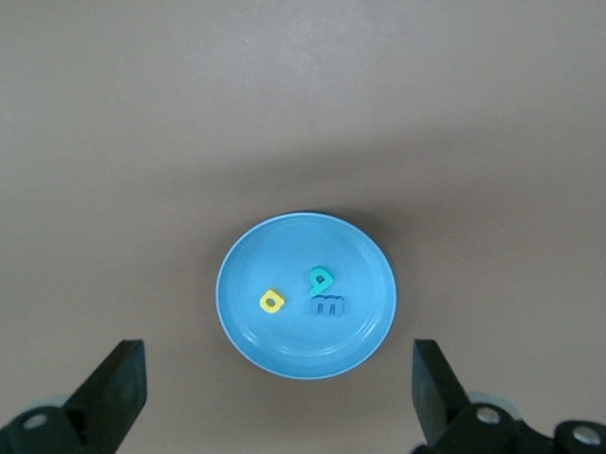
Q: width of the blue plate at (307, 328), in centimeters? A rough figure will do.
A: 20 centimeters
